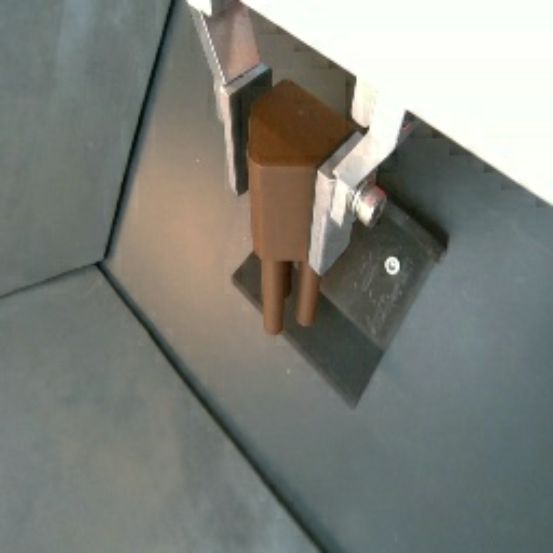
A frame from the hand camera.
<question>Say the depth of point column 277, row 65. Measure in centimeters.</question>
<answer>27.3 centimeters</answer>
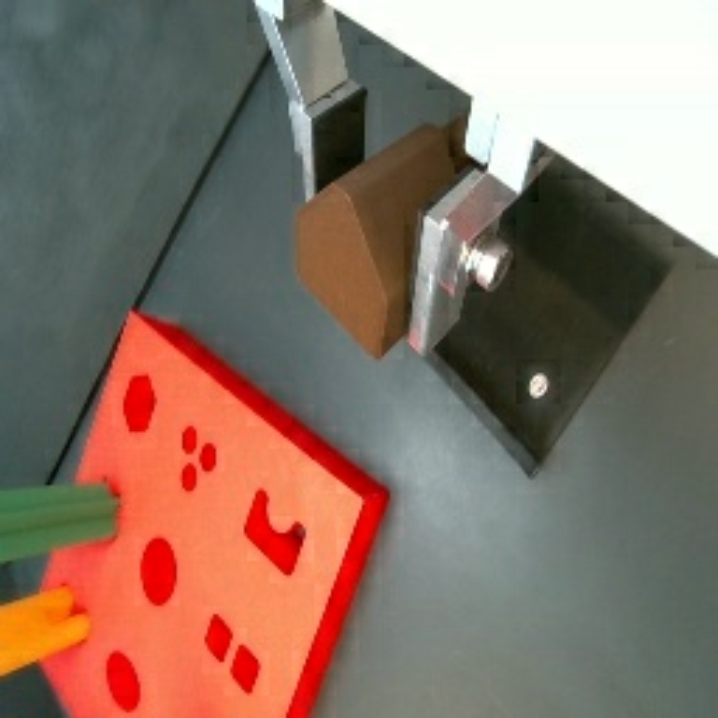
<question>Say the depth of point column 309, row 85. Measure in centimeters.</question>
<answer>13.4 centimeters</answer>
